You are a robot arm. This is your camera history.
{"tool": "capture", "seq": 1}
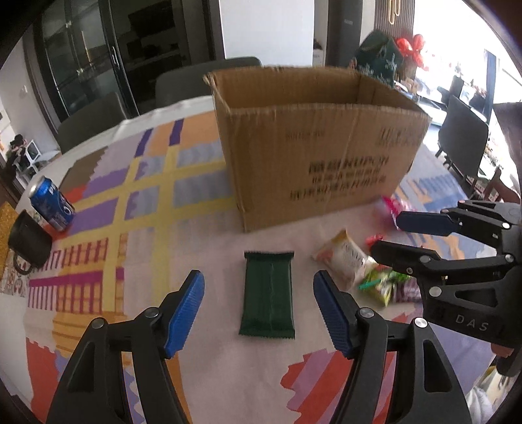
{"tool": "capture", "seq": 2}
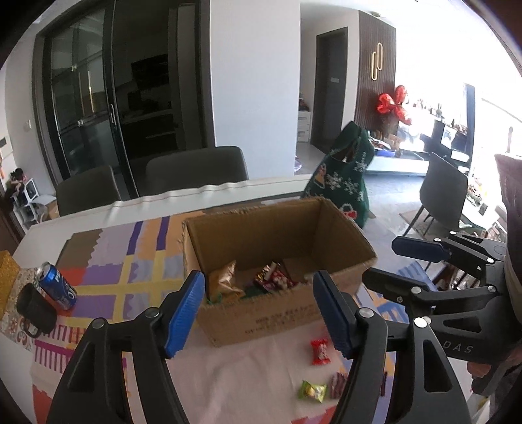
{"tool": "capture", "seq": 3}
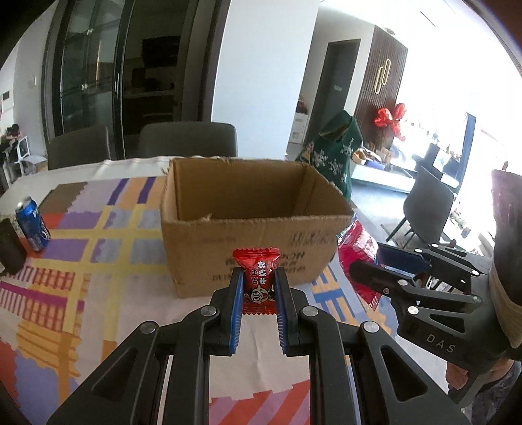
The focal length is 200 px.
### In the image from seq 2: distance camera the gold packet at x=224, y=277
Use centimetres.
The gold packet at x=224, y=277 sits 31.8 cm from the camera.

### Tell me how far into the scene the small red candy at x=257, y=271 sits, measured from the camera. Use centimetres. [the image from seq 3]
The distance between the lens and the small red candy at x=257, y=271 is 11.4 cm.

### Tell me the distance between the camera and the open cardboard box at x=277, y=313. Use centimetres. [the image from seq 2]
The range from the camera to the open cardboard box at x=277, y=313 is 22.3 cm.

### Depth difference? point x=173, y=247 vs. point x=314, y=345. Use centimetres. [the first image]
Along the optical axis, point x=173, y=247 is offset behind point x=314, y=345 by 6.9 cm.

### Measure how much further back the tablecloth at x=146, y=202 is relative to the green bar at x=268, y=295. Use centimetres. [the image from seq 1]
Relative to the camera, the tablecloth at x=146, y=202 is deeper than the green bar at x=268, y=295 by 9.1 cm.

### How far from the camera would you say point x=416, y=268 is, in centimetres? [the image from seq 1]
The depth of point x=416, y=268 is 8.9 cm.

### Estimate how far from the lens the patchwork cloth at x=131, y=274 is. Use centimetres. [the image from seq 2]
The patchwork cloth at x=131, y=274 appears at a camera distance of 36.9 cm.

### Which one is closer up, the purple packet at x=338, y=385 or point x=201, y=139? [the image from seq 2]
Looking at the purple packet at x=338, y=385 and point x=201, y=139, what sits nearer the lens is the purple packet at x=338, y=385.

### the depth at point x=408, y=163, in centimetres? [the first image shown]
Looking through the camera, point x=408, y=163 is about 19.2 cm away.

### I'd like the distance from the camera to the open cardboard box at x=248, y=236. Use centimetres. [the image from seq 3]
The estimated depth of the open cardboard box at x=248, y=236 from the camera is 20.4 cm.

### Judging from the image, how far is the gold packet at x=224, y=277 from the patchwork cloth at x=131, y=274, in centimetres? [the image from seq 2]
Measured point to point, the gold packet at x=224, y=277 and the patchwork cloth at x=131, y=274 are 23.2 cm apart.

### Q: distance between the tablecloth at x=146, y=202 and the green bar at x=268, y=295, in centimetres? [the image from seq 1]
The straight-line distance between the tablecloth at x=146, y=202 and the green bar at x=268, y=295 is 22.8 cm.

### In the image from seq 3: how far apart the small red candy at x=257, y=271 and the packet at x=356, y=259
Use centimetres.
The actual distance between the small red candy at x=257, y=271 and the packet at x=356, y=259 is close to 8.4 cm.

